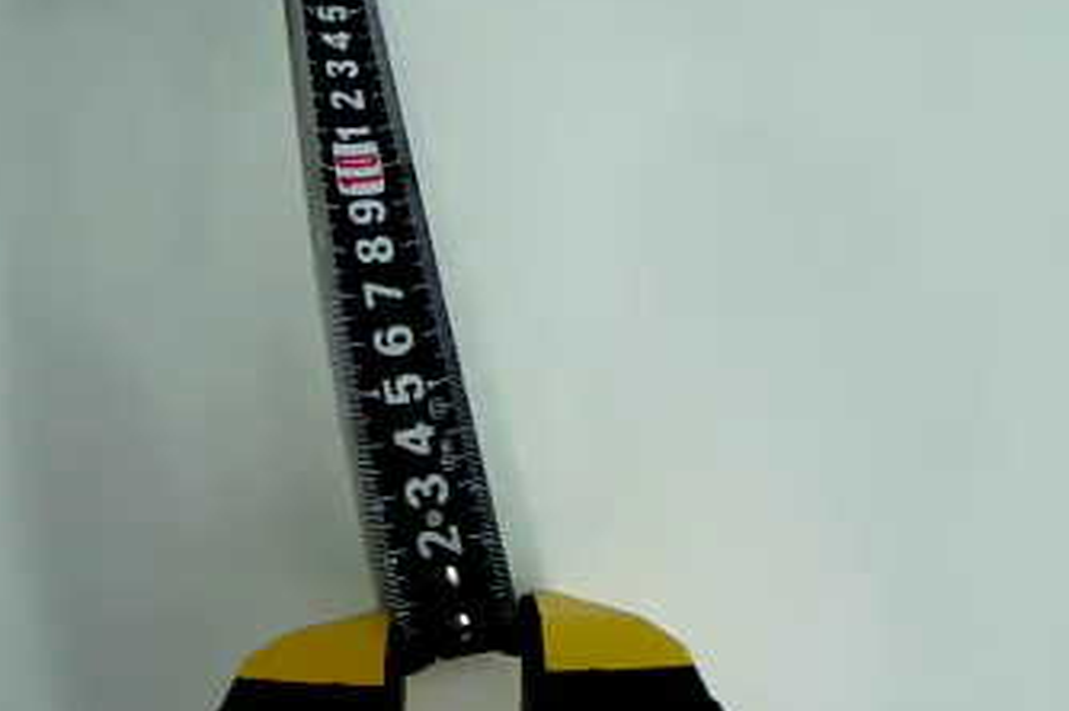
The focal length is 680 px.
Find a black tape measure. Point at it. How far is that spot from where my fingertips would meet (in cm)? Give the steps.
Where the fingertips would meet: pixel (489, 600), depth ≈ 12.5 cm
Black tape measure: pixel (430, 514), depth ≈ 11.9 cm
Forward = object depth - fingertip depth = 11.9 - 12.5 = -0.6 cm
Right of the fingertips ≈ -1.1 cm
Down from the fingertips ≈ -2.1 cm
Distance = √(forward² + right² + down²) = √((-0.6)² + (-1.1)² + (-2.1)²) = 2.4 cm
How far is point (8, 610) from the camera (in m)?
0.13
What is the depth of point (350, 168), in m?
0.14
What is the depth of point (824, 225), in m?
0.15
